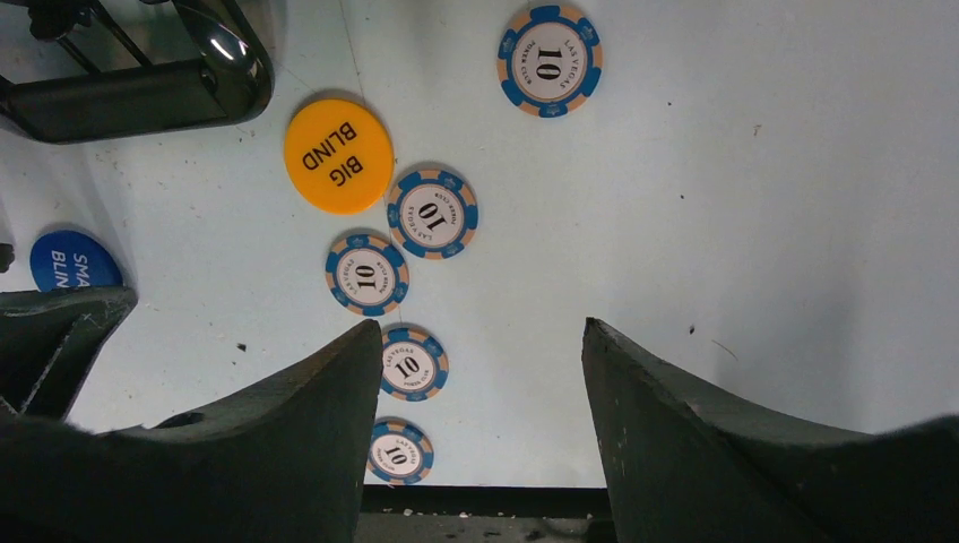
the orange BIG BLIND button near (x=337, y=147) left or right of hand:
Left.
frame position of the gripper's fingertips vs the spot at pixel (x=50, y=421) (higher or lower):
Higher.
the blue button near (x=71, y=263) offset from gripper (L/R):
Left by 0.21 m.
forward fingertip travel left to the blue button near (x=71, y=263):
0.08 m.
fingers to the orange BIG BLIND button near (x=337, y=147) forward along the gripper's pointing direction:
0.09 m.
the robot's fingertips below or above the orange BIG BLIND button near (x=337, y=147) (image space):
Below.
